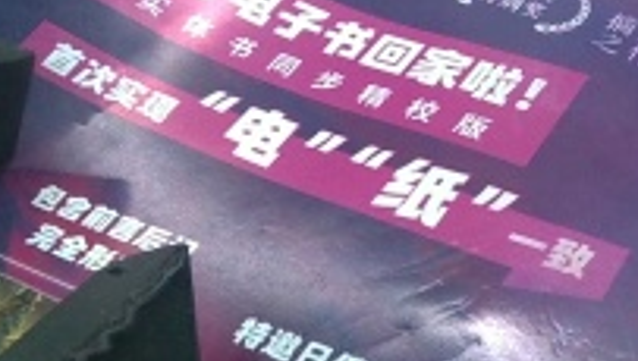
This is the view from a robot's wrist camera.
Looking through the camera, the surface at column 224, row 158 is about five inches away.
The surface at column 155, row 359 appears at a camera distance of three inches.
When the surface at column 469, row 271 and the surface at column 438, row 51 are compared by distance to the camera, the closer is the surface at column 469, row 271.
The surface at column 256, row 98 appears at a camera distance of five inches.
Along the camera's viewing axis, the surface at column 80, row 130 is five inches out.
As the crow flies, the surface at column 438, row 51 to the surface at column 469, row 271 is two inches.
Relative to the camera, the surface at column 303, row 164 sits at a depth of five inches.
The real-world distance between the surface at column 80, row 130 and the surface at column 224, row 158 is approximately one inch.
